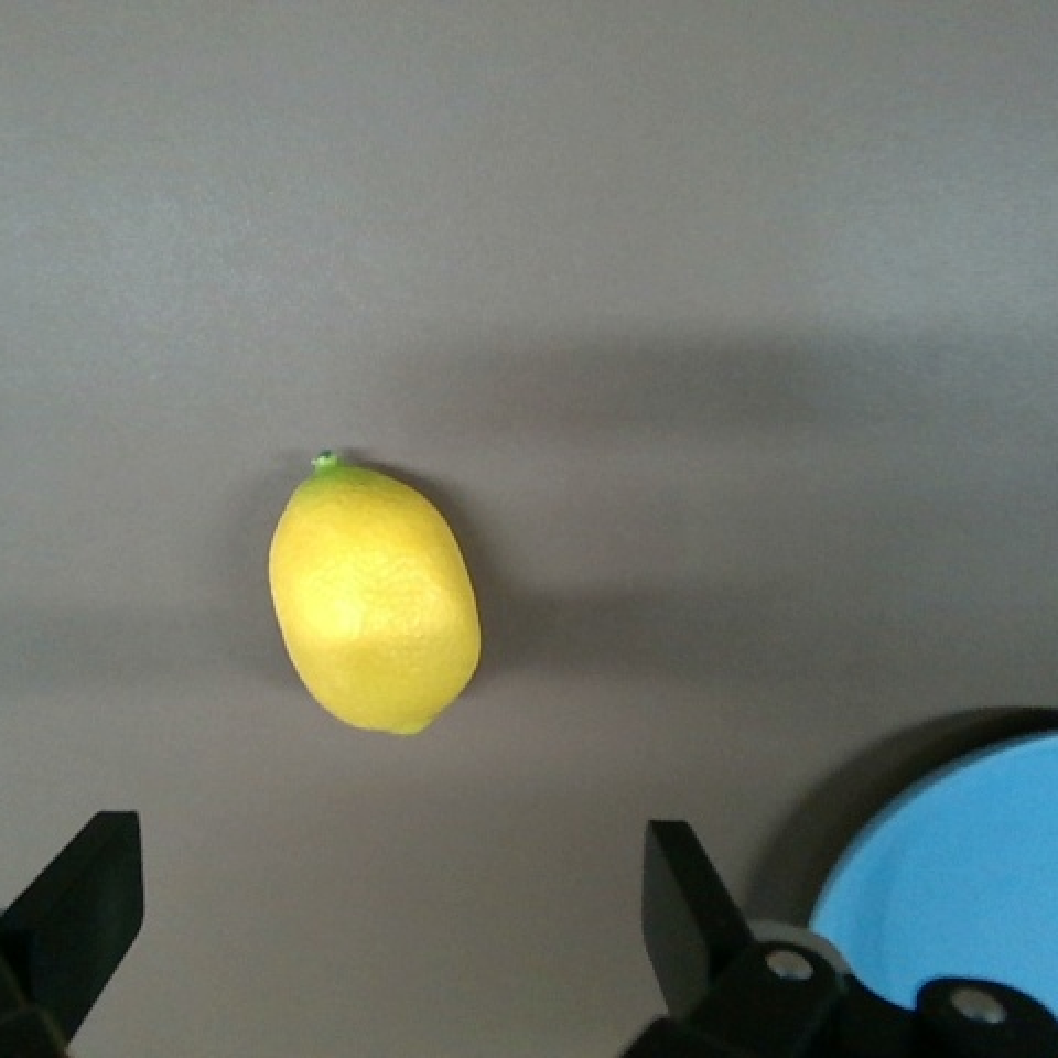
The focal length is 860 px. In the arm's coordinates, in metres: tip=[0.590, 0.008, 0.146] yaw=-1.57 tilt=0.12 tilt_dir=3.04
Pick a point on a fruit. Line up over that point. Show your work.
Fruit: at (373, 594)
Going straight down, the gripper lands at: (417, 683)
Error right in the image ≈ -0.012 m
Error up in the image ≈ 0.028 m
Image right, in the arm's axes = (cos(yaw), sin(yaw)) = (cos(-1.57), sin(-1.57)) = (0.001, -1.000)
Image up, in the arm's axes = (-sin(yaw), cos(yaw)) = (1.000, 0.001)
Move = error right * image right + error up * image up = -0.012 * (0.001, -1.000) + 0.028 * (1.000, 0.001) = (0.028, 0.012) m
Goal = tip + move = (0.590, 0.008) + (0.028, 0.012) = (0.618, 0.020) m
Length of the move = sqrt(0.028^2 + 0.012^2) = 0.030 m
Lined up before the move (within 0.02 m)? 0.030 >= 0.02, so no
